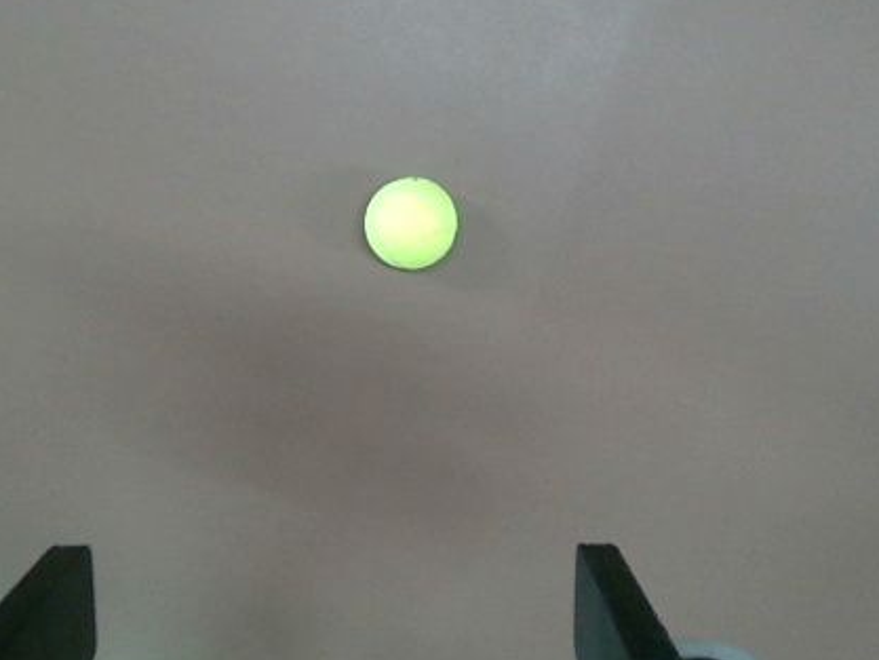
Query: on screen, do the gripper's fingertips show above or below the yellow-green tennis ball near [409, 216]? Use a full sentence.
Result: In the picture, the gripper's fingertips are below the yellow-green tennis ball near [409, 216].
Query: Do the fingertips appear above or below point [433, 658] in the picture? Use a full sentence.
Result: In the picture, the fingertips are above point [433, 658].
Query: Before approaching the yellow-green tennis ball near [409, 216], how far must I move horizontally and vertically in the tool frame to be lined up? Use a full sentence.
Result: To center the yellow-green tennis ball near [409, 216] on the tool axis, the gripper moves 0.023 metres to the right and 0.051 metres up.
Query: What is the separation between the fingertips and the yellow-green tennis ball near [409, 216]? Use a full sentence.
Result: The separation between the fingertips and the yellow-green tennis ball near [409, 216] measures 0.417 metres.
